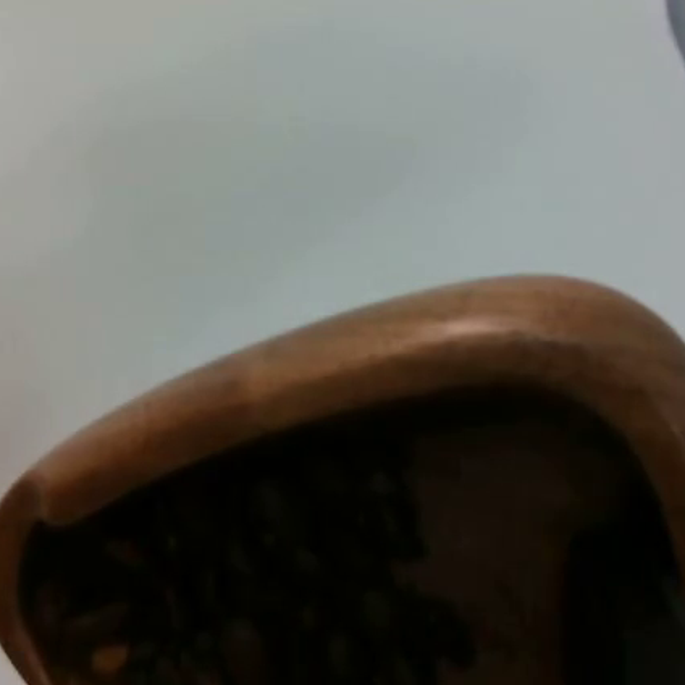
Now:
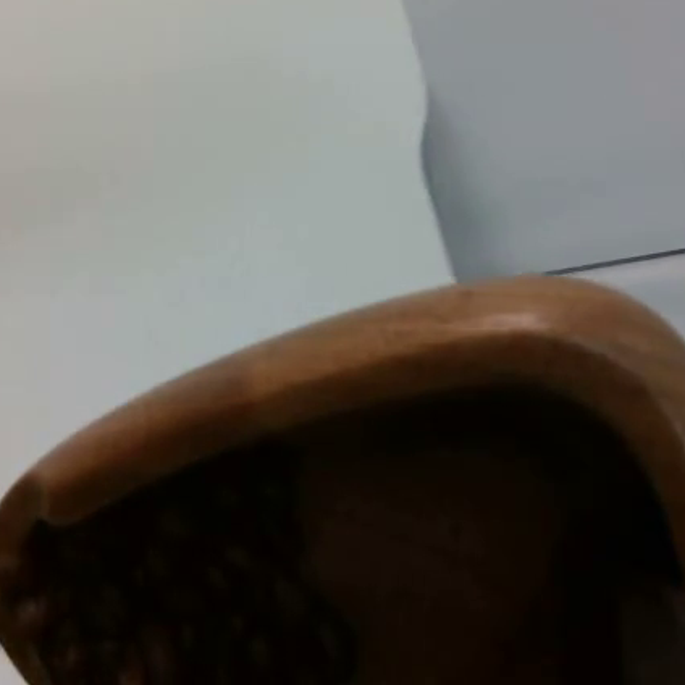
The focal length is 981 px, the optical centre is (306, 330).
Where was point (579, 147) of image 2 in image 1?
out of view
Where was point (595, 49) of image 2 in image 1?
out of view
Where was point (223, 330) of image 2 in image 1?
[449, 238]
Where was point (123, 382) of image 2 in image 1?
[345, 304]
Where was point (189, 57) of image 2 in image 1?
out of view
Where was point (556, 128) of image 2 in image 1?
out of view
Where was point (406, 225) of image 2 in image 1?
[659, 94]
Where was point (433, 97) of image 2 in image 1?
out of view
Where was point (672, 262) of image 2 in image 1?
out of view
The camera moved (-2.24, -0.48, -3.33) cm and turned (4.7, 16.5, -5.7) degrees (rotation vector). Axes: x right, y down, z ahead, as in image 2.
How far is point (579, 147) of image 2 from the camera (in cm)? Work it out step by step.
Same point in image 1: out of view, so can't triangulate
Depth ≈ 55.6 cm
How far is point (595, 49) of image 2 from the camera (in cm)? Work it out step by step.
Same point in image 1: out of view, so can't triangulate
Depth ≈ 52.9 cm
